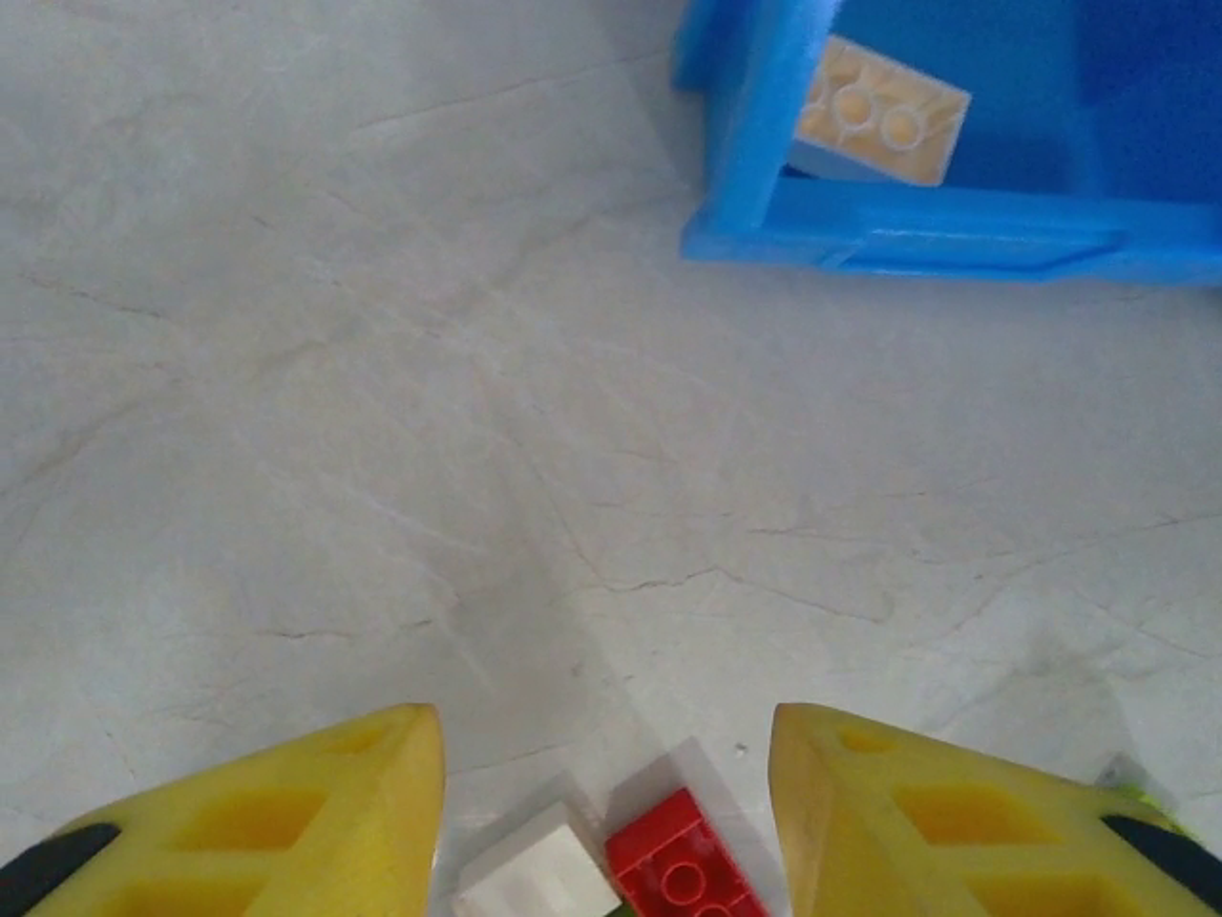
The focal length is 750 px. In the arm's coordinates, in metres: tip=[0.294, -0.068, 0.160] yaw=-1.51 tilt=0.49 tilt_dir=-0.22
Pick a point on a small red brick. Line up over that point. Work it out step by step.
Small red brick: pixel (684, 864)
Going straight down, the gripper lands at: (535, 581)
Gap right in the image ≈ 0.042 m
Gap up in the image ≈ -0.083 m
Image right, in the arm's axes = (cos(yaw), sin(yaw)) = (cos(-1.51), sin(-1.51)) = (0.061, -0.998)
Image up, in the arm's axes = (-sin(yaw), cos(yaw)) = (0.998, 0.061)
Move = gap right * image right + gap up * image up = 0.042 * (0.061, -0.998) + (-0.083) * (0.998, 0.061) = (-0.080, -0.047) m
New position = tip + move = (0.294, -0.068) + (-0.080, -0.047) = (0.214, -0.115) m
Distance to move = sqrt((-0.080)^2 + (-0.047)^2) = 0.093 m
Lined up to begin with (within 0.02 m)? 0.093 >= 0.02, so no
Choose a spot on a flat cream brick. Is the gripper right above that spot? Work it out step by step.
Flat cream brick: pixel (883, 113)
Going straight down, the gripper lands at: (535, 581)
Gap right in the image ≈ 0.099 m
Gap up in the image ≈ 0.137 m
Image right, in the arm's axes = (cos(yaw), sin(yaw)) = (cos(-1.51), sin(-1.51)) = (0.061, -0.998)
Image up, in the arm's axes = (-sin(yaw), cos(yaw)) = (0.998, 0.061)
Move = gap right * image right + gap up * image up = 0.099 * (0.061, -0.998) + 0.137 * (0.998, 0.061) = (0.143, -0.090) m
New position = tip + move = (0.294, -0.068) + (0.143, -0.090) = (0.437, -0.158) m
Distance to move = sqrt(0.143^2 + (-0.090)^2) = 0.169 m
Lined up (within 0.02 m)? 0.169 >= 0.02, so no
